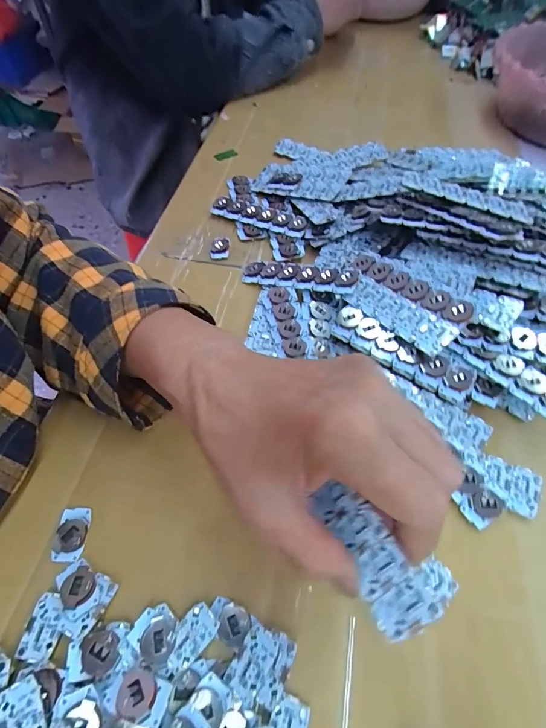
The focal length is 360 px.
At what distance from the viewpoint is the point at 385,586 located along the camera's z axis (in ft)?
0.56

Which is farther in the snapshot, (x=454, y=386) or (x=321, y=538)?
(x=454, y=386)

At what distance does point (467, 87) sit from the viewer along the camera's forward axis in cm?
63.1

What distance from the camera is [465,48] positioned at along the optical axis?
0.63 metres

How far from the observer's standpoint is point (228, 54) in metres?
0.50

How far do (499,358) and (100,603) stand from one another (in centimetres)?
29.4

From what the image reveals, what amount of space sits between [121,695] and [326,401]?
0.17 meters

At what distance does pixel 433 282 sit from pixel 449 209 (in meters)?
0.07

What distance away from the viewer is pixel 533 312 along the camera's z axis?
270mm

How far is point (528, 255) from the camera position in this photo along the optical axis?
27.3 centimetres

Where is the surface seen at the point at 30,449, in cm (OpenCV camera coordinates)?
(-15.4, 5.4, 23.2)

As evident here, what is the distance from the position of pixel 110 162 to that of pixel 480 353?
782 millimetres

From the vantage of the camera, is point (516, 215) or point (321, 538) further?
point (516, 215)

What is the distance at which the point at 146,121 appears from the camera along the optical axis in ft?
2.11

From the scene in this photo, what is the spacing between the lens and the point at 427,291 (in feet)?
0.92

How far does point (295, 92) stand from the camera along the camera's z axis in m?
0.57

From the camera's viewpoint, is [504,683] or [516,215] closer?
[504,683]

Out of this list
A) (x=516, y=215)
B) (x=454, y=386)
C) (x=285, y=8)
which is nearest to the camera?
(x=454, y=386)

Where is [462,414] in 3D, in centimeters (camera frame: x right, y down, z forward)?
(13.5, 3.6, 25.9)

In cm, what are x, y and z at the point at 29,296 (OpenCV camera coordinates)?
(-16.9, -4.7, 25.4)

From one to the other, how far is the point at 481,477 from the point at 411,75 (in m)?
0.74

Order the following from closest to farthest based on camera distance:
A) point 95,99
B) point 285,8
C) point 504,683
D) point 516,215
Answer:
point 504,683
point 516,215
point 285,8
point 95,99

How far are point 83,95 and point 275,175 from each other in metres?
0.53
